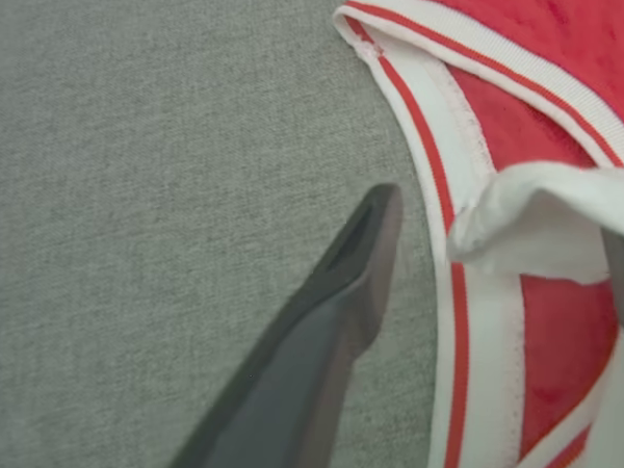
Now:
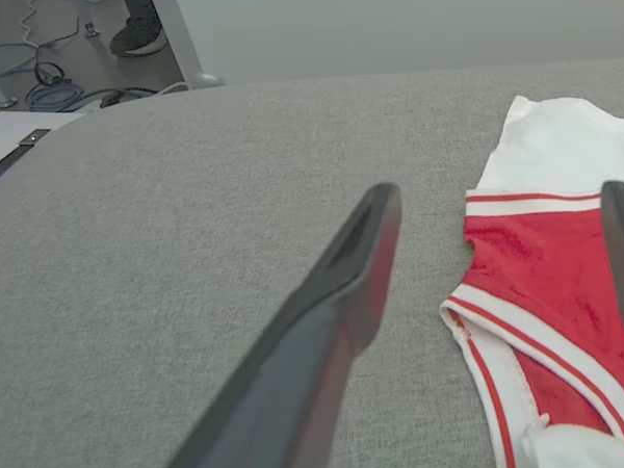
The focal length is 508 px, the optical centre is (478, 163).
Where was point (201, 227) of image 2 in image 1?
[40, 176]
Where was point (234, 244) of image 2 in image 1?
[110, 209]
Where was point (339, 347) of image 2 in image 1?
on the gripper
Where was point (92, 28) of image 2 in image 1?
out of view
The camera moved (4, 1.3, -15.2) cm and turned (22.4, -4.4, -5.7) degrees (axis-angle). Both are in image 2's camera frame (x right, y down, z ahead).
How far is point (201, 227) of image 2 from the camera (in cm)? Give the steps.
Match in image 1: (40, 176)
Lens distortion: too large to triangulate
Depth by eye ≈ 30.6 cm
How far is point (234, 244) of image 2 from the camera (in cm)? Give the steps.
Match in image 1: (110, 209)
Lens distortion: too large to triangulate
Depth by eye ≈ 29.4 cm
